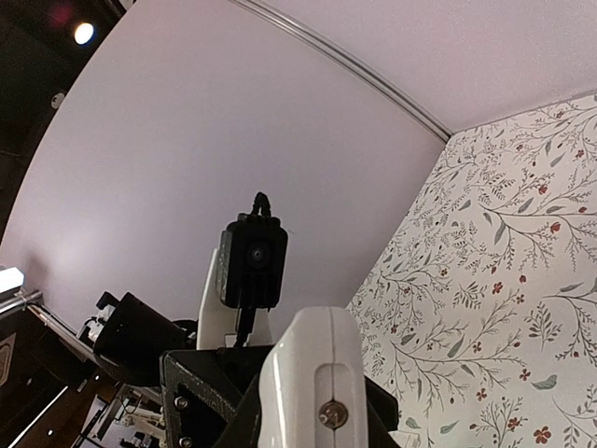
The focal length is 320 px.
Camera distance of point x=432, y=220? Answer: roughly 59.6 cm
Depth comparison between point x=422, y=326 and point x=336, y=65: which is farther? Answer: point x=336, y=65
What distance separates point x=67, y=392 from the camera? Answer: roughly 359.2 cm
Say whether point x=534, y=47 is located less than 20 cm from the camera that shot this. Answer: no
